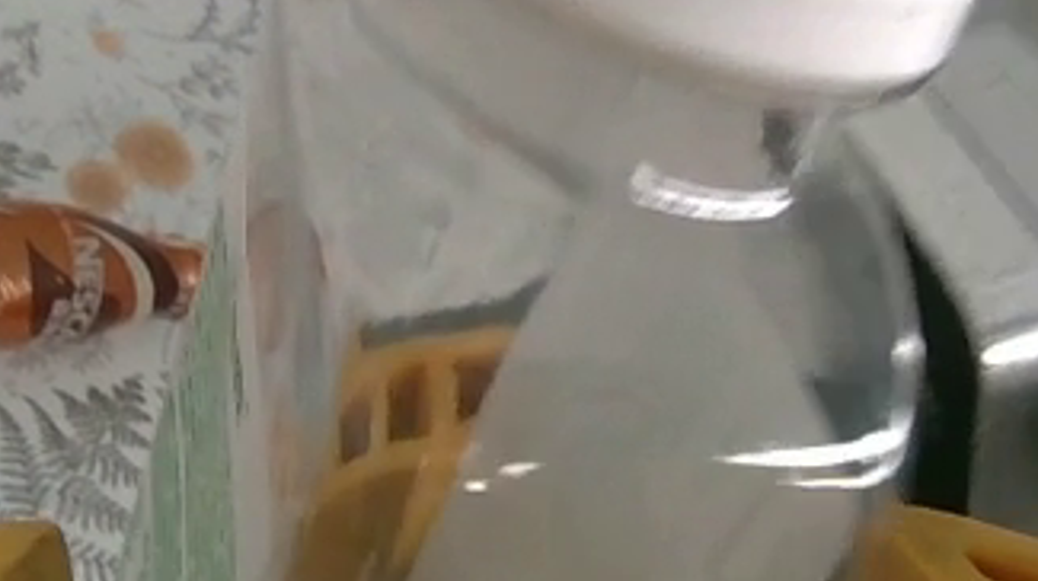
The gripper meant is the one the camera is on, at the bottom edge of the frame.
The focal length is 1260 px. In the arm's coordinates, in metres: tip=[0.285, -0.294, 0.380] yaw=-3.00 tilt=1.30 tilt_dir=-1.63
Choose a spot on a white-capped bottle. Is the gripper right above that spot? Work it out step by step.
White-capped bottle: pixel (614, 397)
Spot straight below the gripper: (455, 577)
Gap right in the picture ≈ -0.006 m (measured parallel to the ground, though from here the point appears right of the landing spot)
Gap up in the picture ≈ 0.000 m
Picture right, in the arm's axes = (cos(yaw), sin(yaw)) = (cos(-3.00), sin(-3.00)) = (-0.990, -0.141)
Picture up, in the arm's axes = (-sin(yaw), cos(yaw)) = (0.141, -0.990)
Move = gap right × picture right + gap up × picture up = -0.006 × (-0.990, -0.141) + 0.000 × (0.141, -0.990) = (0.006, 0.001) m
Target = tip + move = (0.285, -0.294) + (0.006, 0.001) = (0.291, -0.293) m
Length of the move = √(0.006² + 0.001²) = 0.006 m
Lined up (within 0.02 m)? 0.006 < 0.02, so yes
